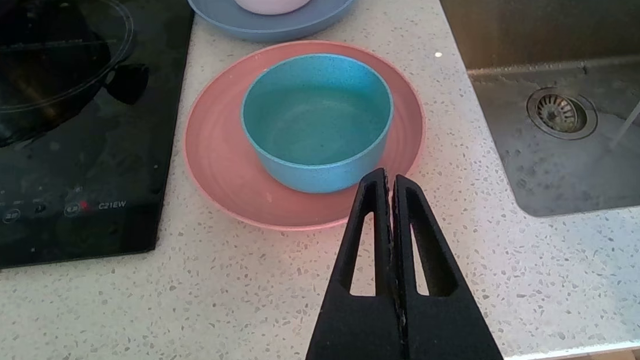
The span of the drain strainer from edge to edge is 10.9 cm.
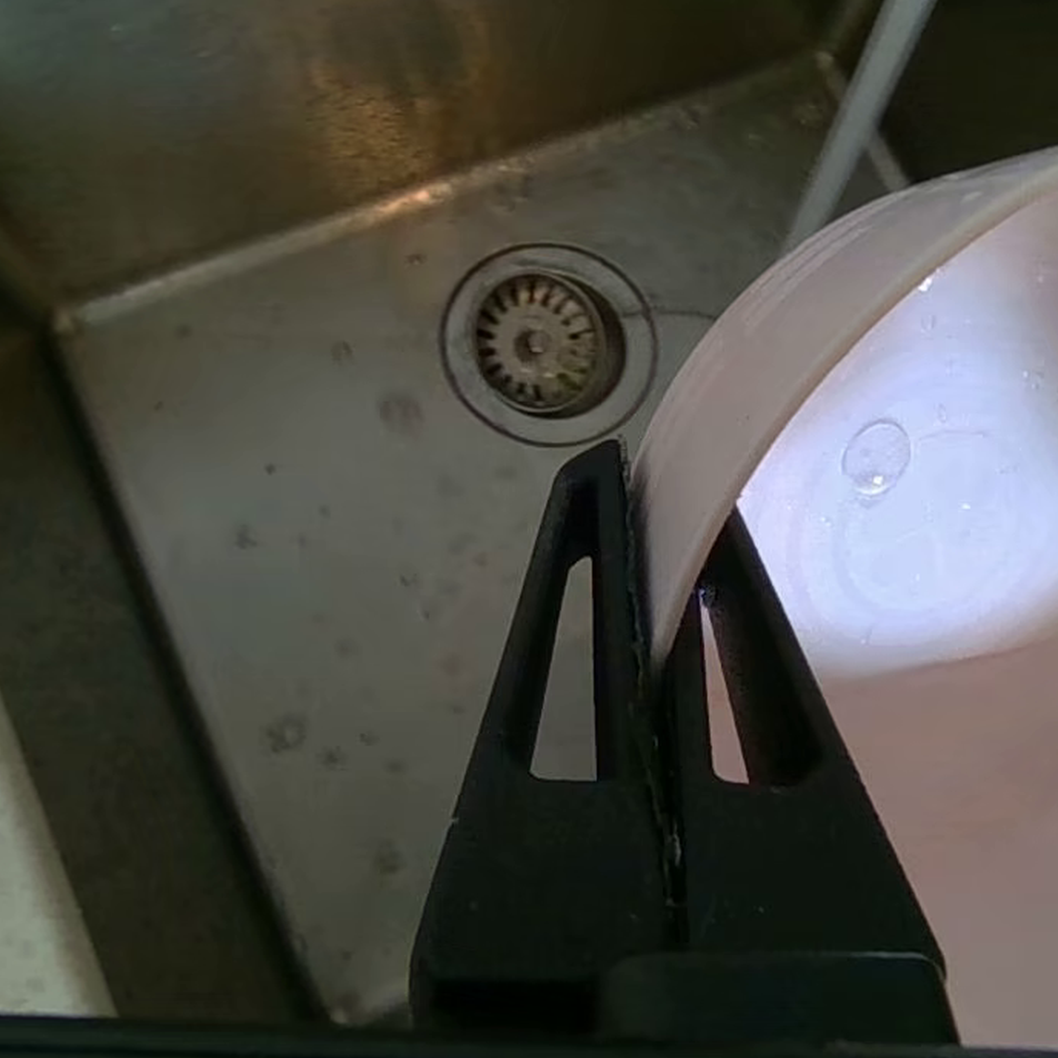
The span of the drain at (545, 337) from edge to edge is 11.3 cm.
